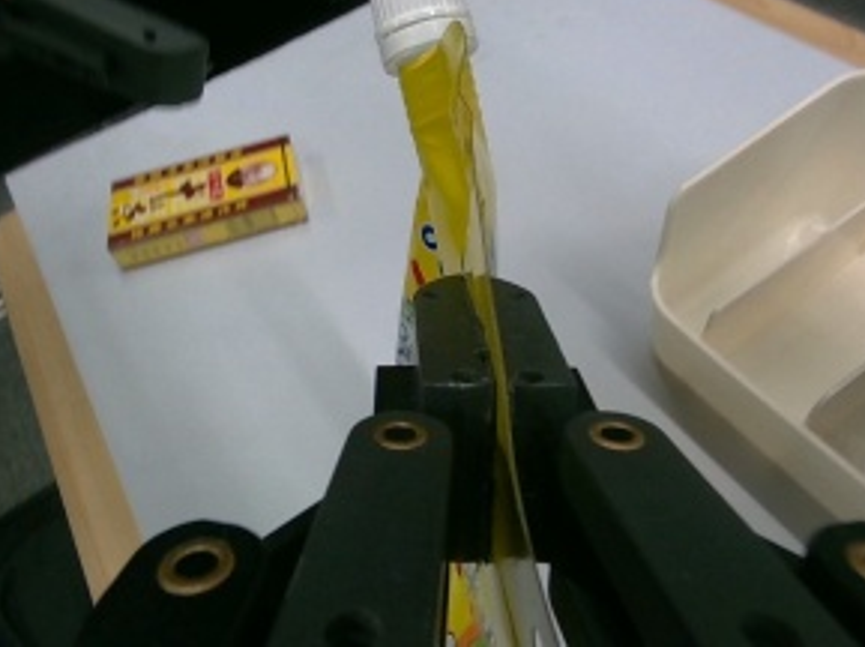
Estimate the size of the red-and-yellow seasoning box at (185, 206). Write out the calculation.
Physical span ≈ 12.0 cm
Edge pixels: (109, 227), (297, 177)
Apparent span = √((297 - 109)² + (227 - 177)²) = 195 px
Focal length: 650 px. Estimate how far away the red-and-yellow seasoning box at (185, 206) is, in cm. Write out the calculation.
Distance = focal length · physical span / apparent span = 650 · 12.0 / 195 = 40.0 cm
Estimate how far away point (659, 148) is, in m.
0.397
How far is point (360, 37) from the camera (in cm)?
51.9
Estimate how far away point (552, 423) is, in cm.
8.0
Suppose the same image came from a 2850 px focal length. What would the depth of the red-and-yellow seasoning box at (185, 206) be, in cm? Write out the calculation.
Distance = focal length · physical span / apparent span = 2850 · 12.0 / 195 = 175.4 cm
